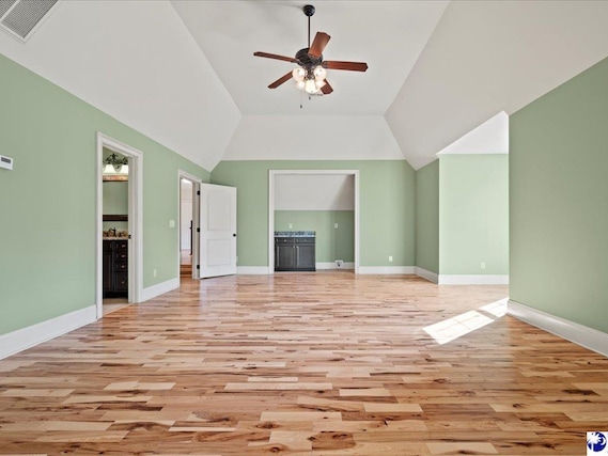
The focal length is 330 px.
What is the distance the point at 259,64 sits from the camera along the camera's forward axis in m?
4.71

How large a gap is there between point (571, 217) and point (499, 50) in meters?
1.76

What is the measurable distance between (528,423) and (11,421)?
2.68 m

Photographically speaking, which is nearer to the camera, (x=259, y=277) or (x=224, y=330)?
(x=224, y=330)

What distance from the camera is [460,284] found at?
605cm

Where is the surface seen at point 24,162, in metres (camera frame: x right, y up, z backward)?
(-2.33, 0.54, -2.82)

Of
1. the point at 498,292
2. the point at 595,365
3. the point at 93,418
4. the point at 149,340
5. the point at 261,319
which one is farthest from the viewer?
the point at 498,292

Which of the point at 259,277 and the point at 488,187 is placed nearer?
the point at 488,187

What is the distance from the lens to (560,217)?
10.1 feet

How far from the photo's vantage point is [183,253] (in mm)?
12228

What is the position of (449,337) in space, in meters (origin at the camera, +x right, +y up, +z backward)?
(1.37, -1.03, -3.02)

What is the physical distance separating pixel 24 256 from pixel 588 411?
410 cm

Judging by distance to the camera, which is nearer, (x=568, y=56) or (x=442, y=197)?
(x=568, y=56)

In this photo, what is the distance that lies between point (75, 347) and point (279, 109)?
5.12 m

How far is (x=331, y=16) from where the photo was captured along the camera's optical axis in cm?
362

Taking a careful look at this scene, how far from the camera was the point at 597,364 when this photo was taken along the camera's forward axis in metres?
2.35

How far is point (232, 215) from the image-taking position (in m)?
7.44

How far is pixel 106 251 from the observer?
4833 mm

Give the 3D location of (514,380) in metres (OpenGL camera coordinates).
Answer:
(1.41, -1.02, -2.13)

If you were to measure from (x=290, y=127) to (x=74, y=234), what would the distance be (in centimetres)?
465

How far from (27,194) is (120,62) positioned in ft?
5.36

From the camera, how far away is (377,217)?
752cm

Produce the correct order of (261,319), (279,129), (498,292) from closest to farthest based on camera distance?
(261,319) < (498,292) < (279,129)
